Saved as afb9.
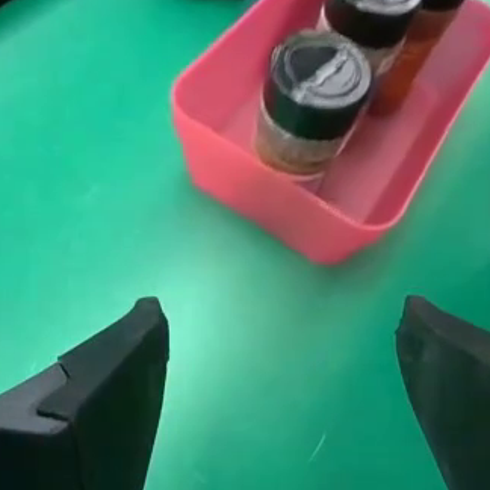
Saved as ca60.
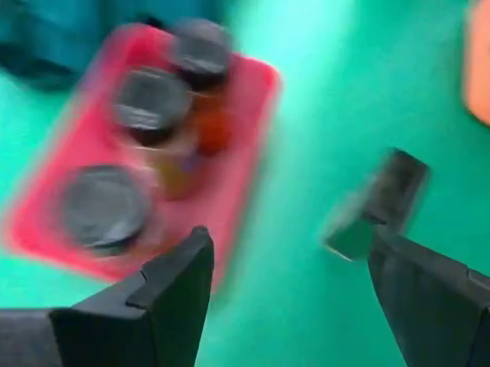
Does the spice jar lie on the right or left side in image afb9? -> right
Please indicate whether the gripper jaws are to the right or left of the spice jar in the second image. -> right
